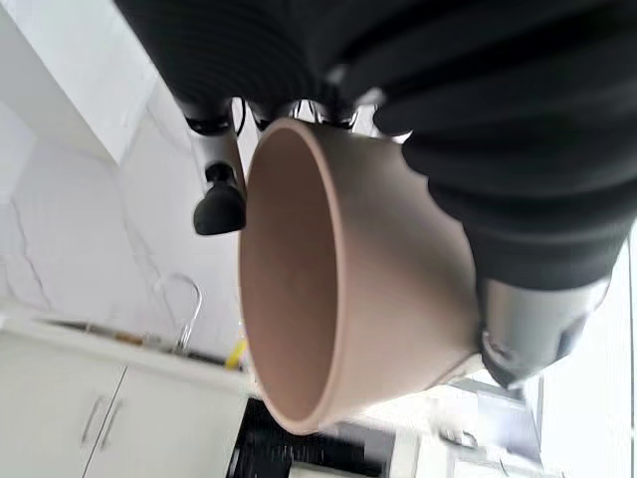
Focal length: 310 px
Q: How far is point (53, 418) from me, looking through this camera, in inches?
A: 37 inches
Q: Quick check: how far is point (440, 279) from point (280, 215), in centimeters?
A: 10 centimeters
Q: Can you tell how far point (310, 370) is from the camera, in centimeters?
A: 14 centimeters
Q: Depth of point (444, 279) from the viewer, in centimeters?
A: 8 centimeters
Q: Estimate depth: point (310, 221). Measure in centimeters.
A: 17 centimeters
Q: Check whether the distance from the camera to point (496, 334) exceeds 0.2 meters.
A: nope
